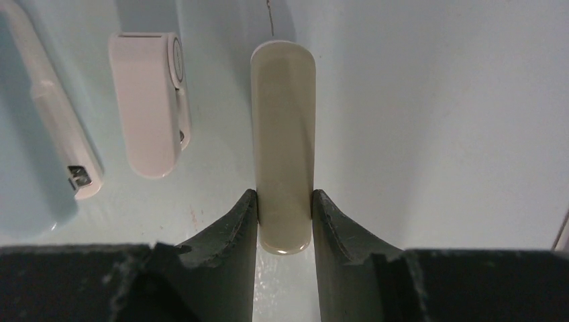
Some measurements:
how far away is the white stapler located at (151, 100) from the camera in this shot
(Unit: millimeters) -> 127 mm
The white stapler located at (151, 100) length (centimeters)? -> 6.6 cm
